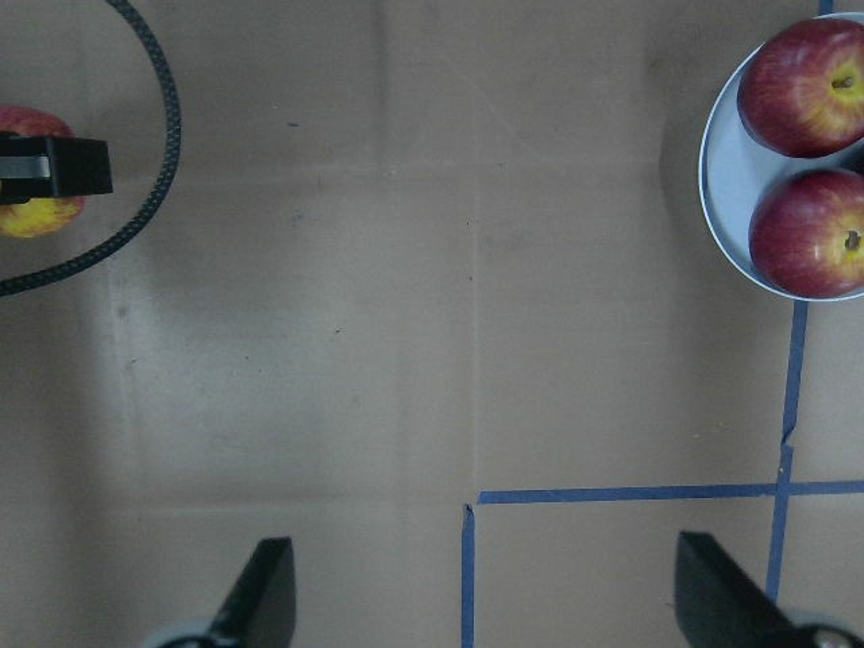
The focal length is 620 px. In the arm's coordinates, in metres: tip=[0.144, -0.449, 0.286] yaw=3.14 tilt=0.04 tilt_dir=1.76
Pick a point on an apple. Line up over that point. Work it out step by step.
Apple: pixel (802, 81)
Going straight down, the gripper lands at: (450, 354)
Offset right in the picture ≈ 0.199 m
Offset up in the picture ≈ 0.165 m
Picture right, in the arm's axes = (cos(yaw), sin(yaw)) = (cos(3.14), sin(3.14)) = (-1.000, 0.002)
Picture up, in the arm's axes = (-sin(yaw), cos(yaw)) = (-0.002, -1.000)
Move = offset right × picture right + offset up × picture up = 0.199 × (-1.000, 0.002) + 0.165 × (-0.002, -1.000) = (-0.199, -0.165) m
New position = tip + move = (0.144, -0.449) + (-0.199, -0.165) = (-0.055, -0.614) m
Distance to move = √((-0.199)² + (-0.165)²) = 0.259 m
Already lined up (within 0.02 m)? 0.259 ≥ 0.02, so no
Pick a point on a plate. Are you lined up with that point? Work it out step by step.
Plate: pixel (736, 168)
Going straight down, the gripper lands at: (450, 354)
Offset right in the picture ≈ 0.194 m
Offset up in the picture ≈ 0.124 m
Picture right, in the arm's axes = (cos(yaw), sin(yaw)) = (cos(3.14), sin(3.14)) = (-1.000, 0.002)
Picture up, in the arm's axes = (-sin(yaw), cos(yaw)) = (-0.002, -1.000)
Move = offset right × picture right + offset up × picture up = 0.194 × (-1.000, 0.002) + 0.124 × (-0.002, -1.000) = (-0.194, -0.124) m
New position = tip + move = (0.144, -0.449) + (-0.194, -0.124) = (-0.050, -0.573) m
Distance to move = √((-0.194)² + (-0.124)²) = 0.230 m
Lined up (within 0.02 m)? 0.230 ≥ 0.02, so no
